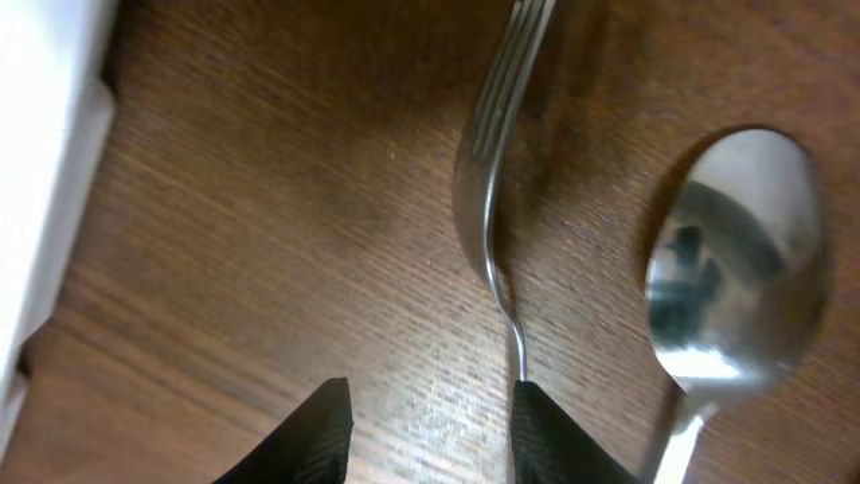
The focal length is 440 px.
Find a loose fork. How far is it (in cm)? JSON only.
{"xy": [476, 196], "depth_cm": 11.0}
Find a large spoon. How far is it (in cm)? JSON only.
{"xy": [733, 270], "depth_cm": 11.3}
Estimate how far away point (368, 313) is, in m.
0.126
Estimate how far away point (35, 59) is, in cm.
10.0
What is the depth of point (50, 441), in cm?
15.3
